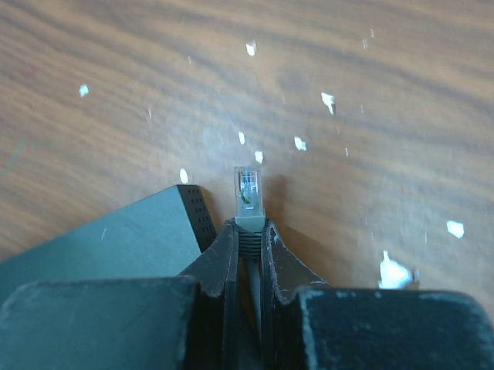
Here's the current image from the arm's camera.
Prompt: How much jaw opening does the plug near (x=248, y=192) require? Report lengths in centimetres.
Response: 1.1 centimetres

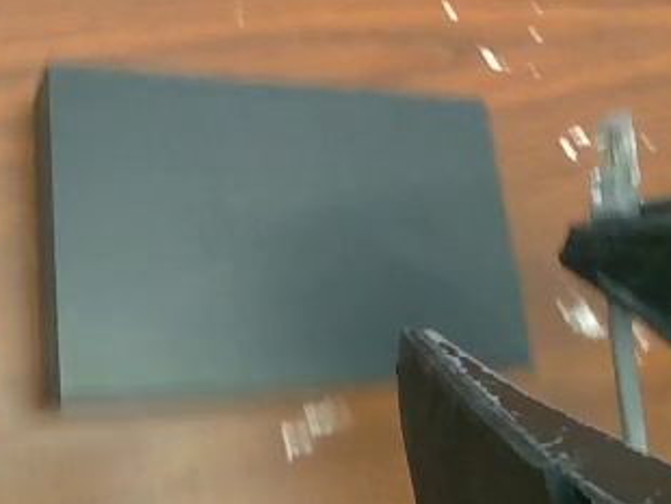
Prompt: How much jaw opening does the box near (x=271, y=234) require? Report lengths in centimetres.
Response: 9.7 centimetres

